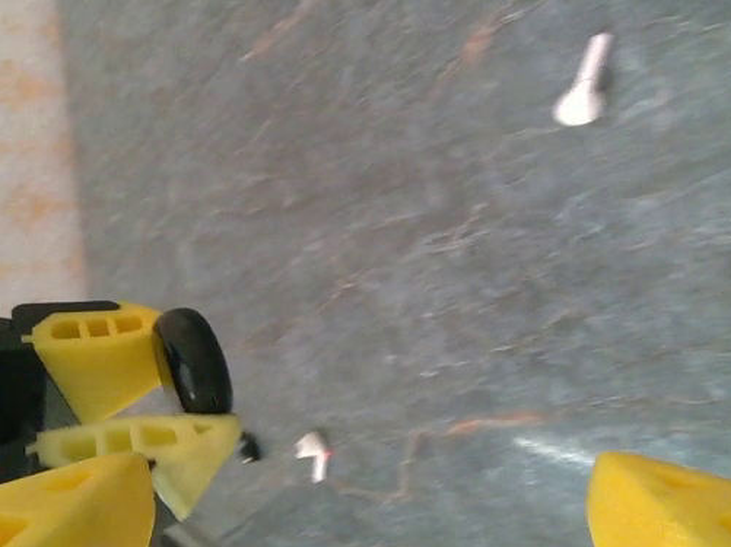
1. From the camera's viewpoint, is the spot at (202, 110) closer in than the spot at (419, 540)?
no
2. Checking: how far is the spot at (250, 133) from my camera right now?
about 38.1 cm
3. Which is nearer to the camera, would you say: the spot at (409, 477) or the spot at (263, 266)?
the spot at (409, 477)
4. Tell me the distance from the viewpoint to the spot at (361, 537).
about 35.2 cm
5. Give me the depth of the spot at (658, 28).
about 19.6 cm
